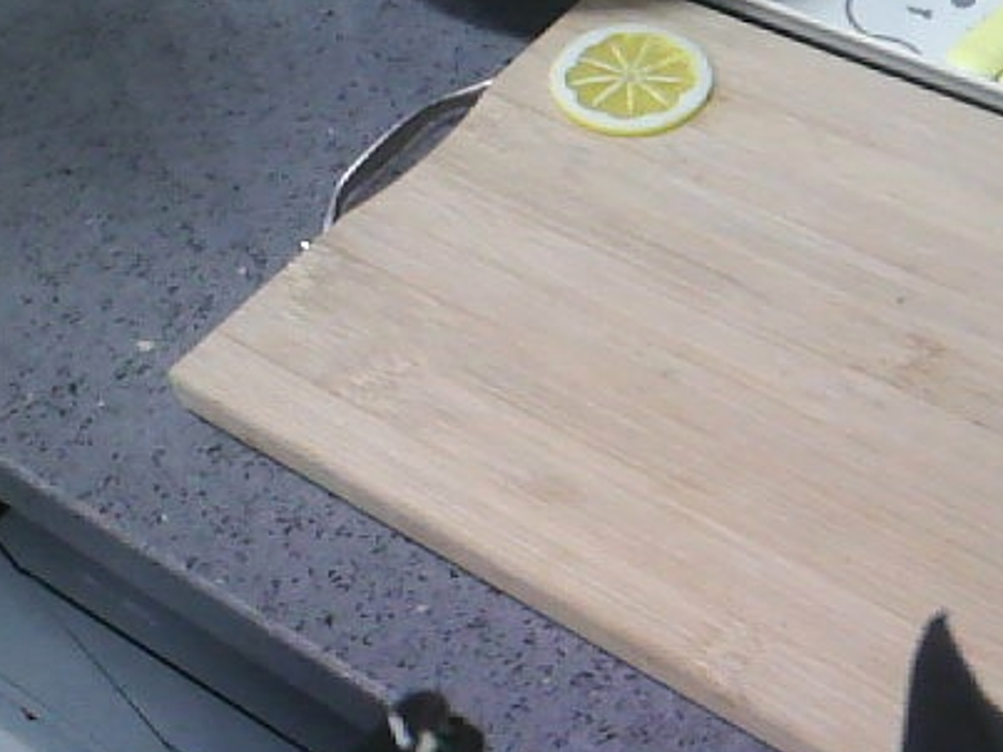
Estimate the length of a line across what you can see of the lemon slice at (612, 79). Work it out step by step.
Actual size ~ 5.8 cm
Endpoints: (548, 79), (713, 79)
Apparent size = 713 - 548 = 165 px
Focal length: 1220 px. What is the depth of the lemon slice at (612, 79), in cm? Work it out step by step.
Distance = focal length * actual size / apparent size = 1220 * 5.8 / 165 = 42.9 cm
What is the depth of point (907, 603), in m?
0.316
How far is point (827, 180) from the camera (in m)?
0.409
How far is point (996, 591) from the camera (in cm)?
31.7
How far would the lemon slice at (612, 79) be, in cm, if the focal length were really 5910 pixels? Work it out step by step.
Distance = focal length * actual size / apparent size = 5910 * 5.8 / 165 = 207.7 cm
